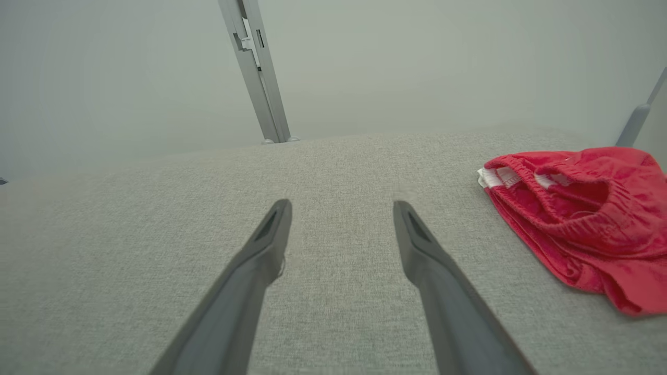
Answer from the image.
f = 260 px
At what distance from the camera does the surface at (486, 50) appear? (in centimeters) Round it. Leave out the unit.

56

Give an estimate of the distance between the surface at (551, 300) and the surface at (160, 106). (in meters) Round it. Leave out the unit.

0.82

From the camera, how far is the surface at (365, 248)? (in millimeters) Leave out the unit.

207

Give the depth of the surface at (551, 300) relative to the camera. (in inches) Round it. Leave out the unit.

6

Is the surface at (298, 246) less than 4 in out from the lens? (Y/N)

N

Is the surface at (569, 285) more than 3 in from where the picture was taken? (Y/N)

Y

